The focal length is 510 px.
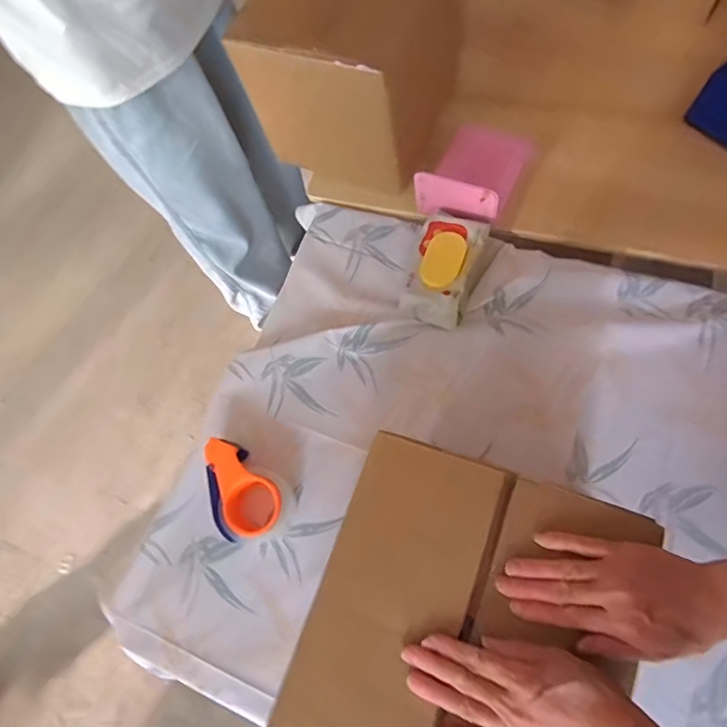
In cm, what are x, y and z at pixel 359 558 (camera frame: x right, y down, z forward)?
(-0.3, 17.8, 46.3)

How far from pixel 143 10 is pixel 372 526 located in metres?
0.70

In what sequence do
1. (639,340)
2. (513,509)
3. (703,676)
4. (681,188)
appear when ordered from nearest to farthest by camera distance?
(513,509)
(703,676)
(639,340)
(681,188)

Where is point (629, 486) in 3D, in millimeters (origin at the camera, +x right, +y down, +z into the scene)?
(361, 166, 686)

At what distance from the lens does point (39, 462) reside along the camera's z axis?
1.30 meters

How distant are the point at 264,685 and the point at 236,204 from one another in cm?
79.4

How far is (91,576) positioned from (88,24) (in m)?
1.14

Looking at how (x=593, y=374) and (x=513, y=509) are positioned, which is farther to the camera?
(x=593, y=374)

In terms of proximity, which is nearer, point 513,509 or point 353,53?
point 513,509

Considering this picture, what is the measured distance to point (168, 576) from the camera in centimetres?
72.1

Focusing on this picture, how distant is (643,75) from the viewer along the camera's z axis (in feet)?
3.19

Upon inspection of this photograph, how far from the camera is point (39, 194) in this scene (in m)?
1.50

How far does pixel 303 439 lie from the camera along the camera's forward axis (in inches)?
30.12

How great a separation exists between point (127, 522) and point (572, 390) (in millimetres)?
1084

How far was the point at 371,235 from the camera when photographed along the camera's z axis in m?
0.87

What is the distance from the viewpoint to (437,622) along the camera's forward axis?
42.7 centimetres

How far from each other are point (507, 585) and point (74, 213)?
1.57 meters

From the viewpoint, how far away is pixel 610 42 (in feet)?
3.13

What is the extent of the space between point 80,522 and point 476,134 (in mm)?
1263

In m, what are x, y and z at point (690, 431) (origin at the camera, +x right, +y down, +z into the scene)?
(0.443, 0.093, 0.686)

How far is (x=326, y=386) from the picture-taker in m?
0.79

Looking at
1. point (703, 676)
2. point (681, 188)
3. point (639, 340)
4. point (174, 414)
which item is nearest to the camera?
point (703, 676)

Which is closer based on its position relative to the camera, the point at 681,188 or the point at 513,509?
the point at 513,509
